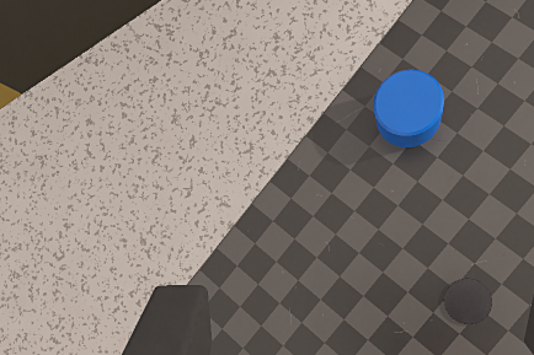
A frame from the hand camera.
The coin: still ahead of the fingertips after they advance 5.3 cm in the direction they face? (yes/no)
yes
The cylinder: still ahead of the fingertips after they advance 25 cm in the direction they face? (yes/no)
no
The surface at [366, 343]: still ahead of the fingertips after they advance 10 cm in the direction they face? (yes/no)
yes
